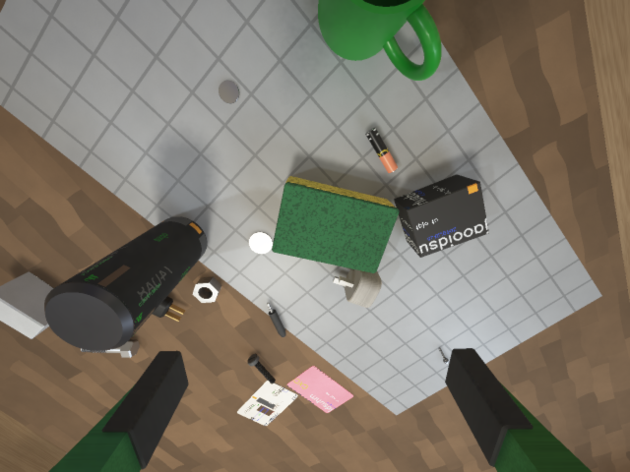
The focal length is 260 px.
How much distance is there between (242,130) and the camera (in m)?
0.243

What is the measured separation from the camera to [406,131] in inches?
9.64

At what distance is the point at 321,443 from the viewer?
1.390 ft

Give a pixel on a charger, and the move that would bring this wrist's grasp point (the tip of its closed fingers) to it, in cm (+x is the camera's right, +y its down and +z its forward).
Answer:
[360,286], offset (4.5, 0.2, 16.2)

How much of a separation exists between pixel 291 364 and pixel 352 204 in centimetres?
24.8

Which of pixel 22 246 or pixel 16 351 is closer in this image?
pixel 22 246

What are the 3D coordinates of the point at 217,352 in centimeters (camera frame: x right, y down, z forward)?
(-13.1, 15.6, 34.7)

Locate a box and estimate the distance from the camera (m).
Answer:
(443,214), 0.234 m

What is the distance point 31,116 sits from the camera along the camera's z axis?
237 millimetres

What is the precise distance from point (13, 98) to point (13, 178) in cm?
7.7

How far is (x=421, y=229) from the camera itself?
0.783 feet

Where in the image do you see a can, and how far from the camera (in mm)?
(124,286), 166 mm

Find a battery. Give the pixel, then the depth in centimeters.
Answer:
[381,149], 24.1 centimeters

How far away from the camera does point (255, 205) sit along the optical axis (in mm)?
271

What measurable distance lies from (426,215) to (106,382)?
1.545 feet

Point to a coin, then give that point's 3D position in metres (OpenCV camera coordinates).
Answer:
[260, 242], at (-0.060, 0.007, 0.284)

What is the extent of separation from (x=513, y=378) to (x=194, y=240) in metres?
0.462

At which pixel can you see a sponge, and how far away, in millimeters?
(333, 225), 240 millimeters

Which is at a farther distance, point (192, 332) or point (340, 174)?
point (192, 332)

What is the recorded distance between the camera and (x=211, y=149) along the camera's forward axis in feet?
0.819

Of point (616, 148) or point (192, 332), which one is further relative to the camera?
point (616, 148)

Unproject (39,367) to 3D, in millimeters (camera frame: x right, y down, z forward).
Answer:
(-374, 179, 354)

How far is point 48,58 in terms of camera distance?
22.0 centimetres
